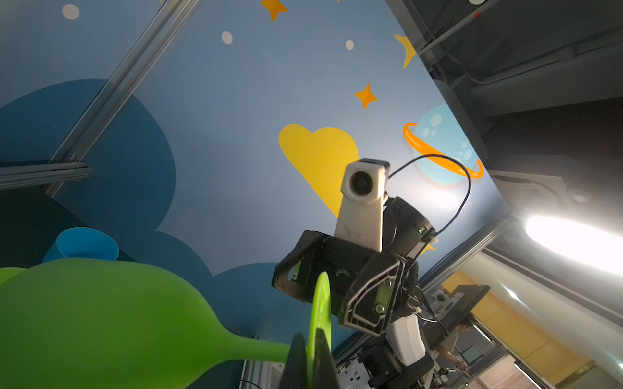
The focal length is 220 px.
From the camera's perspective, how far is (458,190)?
708 mm

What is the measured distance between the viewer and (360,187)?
0.202 metres

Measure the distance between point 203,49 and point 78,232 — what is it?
461 millimetres

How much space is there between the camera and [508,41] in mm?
2350

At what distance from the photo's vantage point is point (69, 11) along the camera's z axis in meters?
0.363

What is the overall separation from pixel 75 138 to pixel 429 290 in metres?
1.108

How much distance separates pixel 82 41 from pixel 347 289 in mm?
620

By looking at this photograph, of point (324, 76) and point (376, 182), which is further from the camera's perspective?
point (324, 76)

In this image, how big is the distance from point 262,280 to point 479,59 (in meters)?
3.229

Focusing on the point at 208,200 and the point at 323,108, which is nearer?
the point at 323,108

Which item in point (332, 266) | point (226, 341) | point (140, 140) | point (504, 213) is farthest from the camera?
point (504, 213)

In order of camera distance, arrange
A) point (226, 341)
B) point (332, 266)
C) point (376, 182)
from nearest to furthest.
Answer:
point (226, 341) < point (376, 182) < point (332, 266)

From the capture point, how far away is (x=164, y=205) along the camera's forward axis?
63.8cm

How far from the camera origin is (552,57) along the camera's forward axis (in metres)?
1.773

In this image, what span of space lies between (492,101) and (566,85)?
2.040 feet

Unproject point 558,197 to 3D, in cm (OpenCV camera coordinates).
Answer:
(233.6, -17.2, 203.7)

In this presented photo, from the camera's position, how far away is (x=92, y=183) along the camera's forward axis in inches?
23.80

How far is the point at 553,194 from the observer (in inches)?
81.07

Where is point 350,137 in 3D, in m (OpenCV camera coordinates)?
(0.127, -0.211, 0.631)

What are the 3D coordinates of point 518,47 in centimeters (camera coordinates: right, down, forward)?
(222.7, -166.2, 231.9)

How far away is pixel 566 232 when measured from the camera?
55.4cm

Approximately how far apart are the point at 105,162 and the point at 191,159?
0.222 meters

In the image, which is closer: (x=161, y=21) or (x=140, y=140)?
(x=161, y=21)
